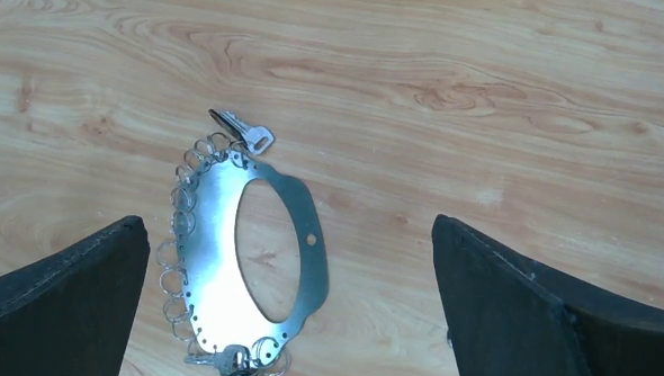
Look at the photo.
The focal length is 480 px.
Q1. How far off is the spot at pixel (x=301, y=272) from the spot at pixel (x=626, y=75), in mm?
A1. Roughly 285 millimetres

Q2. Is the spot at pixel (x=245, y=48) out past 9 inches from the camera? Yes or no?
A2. Yes

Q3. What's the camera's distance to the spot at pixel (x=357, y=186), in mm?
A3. Roughly 384 millimetres

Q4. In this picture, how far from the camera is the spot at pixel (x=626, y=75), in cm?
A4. Roughly 37.4 centimetres

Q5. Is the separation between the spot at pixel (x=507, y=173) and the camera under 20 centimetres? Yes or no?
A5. No

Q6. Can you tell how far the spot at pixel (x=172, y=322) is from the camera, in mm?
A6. Roughly 379 millimetres

